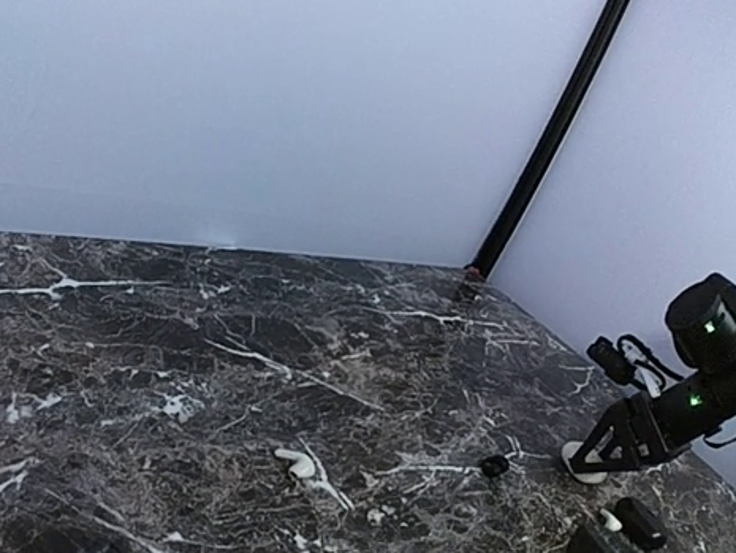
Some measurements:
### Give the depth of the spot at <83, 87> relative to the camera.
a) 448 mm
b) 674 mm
a

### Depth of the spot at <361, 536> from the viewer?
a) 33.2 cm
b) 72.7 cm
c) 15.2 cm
a

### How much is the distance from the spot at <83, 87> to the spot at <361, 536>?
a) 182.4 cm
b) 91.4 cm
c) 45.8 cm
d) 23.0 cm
c

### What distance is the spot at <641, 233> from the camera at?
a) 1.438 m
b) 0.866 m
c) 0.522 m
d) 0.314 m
b

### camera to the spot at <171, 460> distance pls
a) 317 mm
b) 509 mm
a

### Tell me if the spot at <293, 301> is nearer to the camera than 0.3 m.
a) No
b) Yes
a

